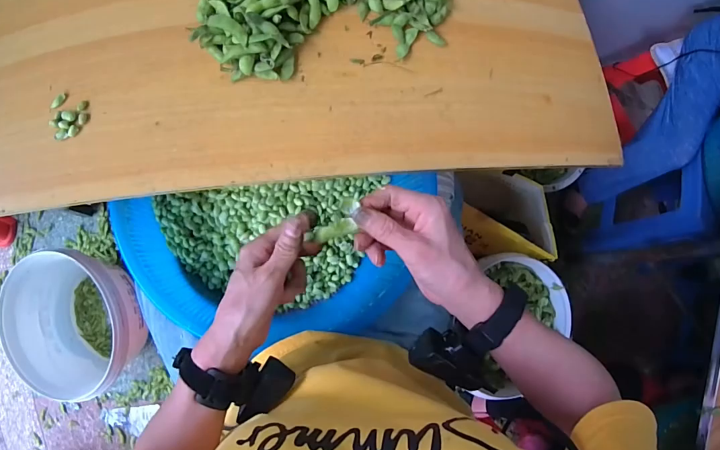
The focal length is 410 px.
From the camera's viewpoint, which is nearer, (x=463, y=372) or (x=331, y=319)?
(x=463, y=372)

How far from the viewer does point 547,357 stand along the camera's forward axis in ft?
0.98

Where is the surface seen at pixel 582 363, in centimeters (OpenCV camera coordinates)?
(18.7, 11.6, 29.7)

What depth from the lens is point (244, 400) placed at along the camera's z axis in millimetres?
344

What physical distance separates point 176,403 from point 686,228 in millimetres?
1193

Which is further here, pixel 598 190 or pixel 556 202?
pixel 556 202

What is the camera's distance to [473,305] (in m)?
0.32

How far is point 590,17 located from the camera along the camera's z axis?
1.04 m

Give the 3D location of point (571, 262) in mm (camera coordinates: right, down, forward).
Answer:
(695, 121, 1225)

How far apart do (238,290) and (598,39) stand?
4.334ft

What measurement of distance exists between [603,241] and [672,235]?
281mm

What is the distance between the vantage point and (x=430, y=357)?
0.32 metres

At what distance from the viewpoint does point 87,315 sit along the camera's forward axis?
0.91 metres

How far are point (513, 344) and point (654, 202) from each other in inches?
58.94

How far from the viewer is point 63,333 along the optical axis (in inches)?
32.35

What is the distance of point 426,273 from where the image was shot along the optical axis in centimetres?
31.8

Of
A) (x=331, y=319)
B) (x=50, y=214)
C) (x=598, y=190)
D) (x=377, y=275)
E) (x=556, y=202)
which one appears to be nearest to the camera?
(x=331, y=319)

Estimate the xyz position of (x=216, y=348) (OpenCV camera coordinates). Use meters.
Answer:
(-0.115, 0.099, 0.307)

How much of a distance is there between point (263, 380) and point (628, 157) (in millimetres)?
1095

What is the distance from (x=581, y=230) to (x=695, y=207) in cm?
42.6

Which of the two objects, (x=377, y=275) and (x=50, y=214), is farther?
(x=50, y=214)

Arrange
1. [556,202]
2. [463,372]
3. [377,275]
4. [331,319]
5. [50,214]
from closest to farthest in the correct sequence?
1. [463,372]
2. [331,319]
3. [377,275]
4. [50,214]
5. [556,202]

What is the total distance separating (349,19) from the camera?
39.0 centimetres
